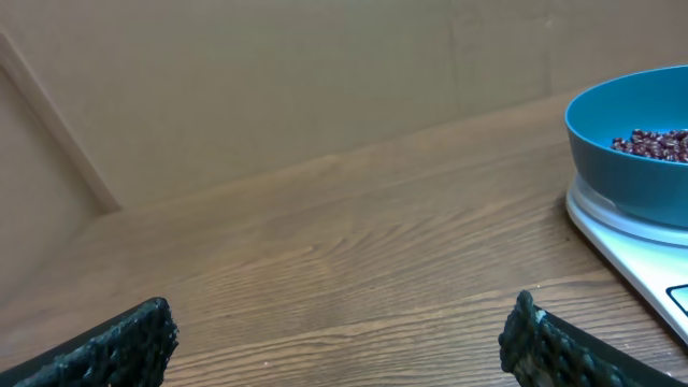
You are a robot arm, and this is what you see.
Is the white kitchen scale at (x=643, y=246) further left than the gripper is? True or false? False
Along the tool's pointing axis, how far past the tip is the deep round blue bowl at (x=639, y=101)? 0.252 m
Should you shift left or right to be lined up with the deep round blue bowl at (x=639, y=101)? Right
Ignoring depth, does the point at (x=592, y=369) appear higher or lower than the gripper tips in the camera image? Lower
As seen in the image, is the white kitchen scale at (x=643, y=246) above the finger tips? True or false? True
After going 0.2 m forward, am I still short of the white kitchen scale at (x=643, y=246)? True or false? False
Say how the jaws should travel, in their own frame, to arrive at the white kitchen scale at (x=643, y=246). 0.221 m right, 0.075 m down, 0.143 m forward
